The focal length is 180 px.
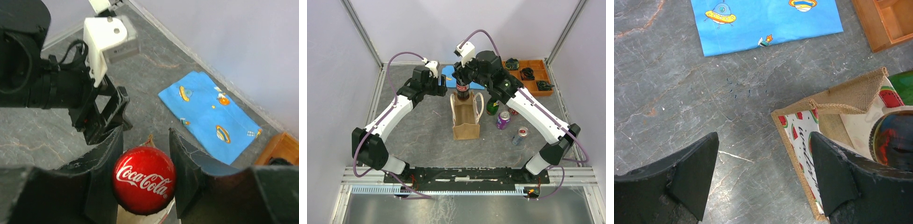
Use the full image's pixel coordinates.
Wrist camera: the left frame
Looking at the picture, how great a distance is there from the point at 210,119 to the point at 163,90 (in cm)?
16.7

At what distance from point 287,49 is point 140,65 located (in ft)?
1.301

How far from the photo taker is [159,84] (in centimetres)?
58.7

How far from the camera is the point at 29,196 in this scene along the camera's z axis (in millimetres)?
34

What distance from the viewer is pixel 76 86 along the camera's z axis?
21.6 centimetres

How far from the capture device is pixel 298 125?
1.660 feet

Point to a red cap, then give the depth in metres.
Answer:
[145, 179], 0.089 metres

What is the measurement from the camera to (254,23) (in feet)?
1.417

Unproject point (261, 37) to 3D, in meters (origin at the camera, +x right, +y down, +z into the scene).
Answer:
(0.271, -0.183, 0.439)

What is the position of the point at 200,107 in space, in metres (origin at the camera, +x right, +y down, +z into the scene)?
(0.155, -0.017, 0.557)

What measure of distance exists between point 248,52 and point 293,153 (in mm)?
324

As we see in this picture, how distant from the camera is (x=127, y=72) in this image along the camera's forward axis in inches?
23.41

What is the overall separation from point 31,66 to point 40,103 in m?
0.060

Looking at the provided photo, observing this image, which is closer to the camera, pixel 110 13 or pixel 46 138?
pixel 110 13

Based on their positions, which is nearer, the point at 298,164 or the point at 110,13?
the point at 110,13

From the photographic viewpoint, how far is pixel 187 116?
0.540m

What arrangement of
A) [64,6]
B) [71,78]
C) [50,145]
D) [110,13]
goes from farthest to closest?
[64,6]
[50,145]
[71,78]
[110,13]

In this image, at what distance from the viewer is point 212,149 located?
50.7 centimetres
